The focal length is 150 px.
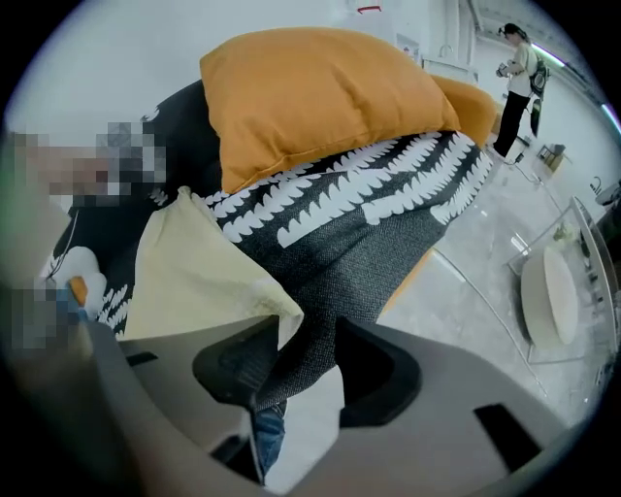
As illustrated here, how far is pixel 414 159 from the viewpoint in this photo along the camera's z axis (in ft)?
0.685

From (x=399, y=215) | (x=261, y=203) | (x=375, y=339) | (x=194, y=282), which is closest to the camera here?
(x=375, y=339)

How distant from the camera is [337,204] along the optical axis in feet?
0.617

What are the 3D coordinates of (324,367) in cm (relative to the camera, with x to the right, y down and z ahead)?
(1.3, 11.2, 11.5)

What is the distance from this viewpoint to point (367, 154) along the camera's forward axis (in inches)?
8.82

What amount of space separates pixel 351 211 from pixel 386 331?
129 millimetres

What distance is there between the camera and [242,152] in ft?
0.360

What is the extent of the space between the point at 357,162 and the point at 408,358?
26.3 centimetres

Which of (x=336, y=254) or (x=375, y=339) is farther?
(x=336, y=254)

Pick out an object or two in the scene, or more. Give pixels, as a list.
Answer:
- orange cushion [310, 97]
- glass table [594, 254]
- person [515, 86]

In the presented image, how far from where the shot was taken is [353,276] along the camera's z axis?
151 millimetres

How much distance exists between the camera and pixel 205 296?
5.50 inches

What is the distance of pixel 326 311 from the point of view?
0.441 feet

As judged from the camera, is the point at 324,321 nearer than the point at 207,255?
Yes

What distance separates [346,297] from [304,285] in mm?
45

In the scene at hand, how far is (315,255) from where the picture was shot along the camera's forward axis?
15.9 centimetres

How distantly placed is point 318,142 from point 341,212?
3.50 inches

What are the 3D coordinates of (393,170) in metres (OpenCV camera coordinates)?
(0.121, -0.113, 0.183)
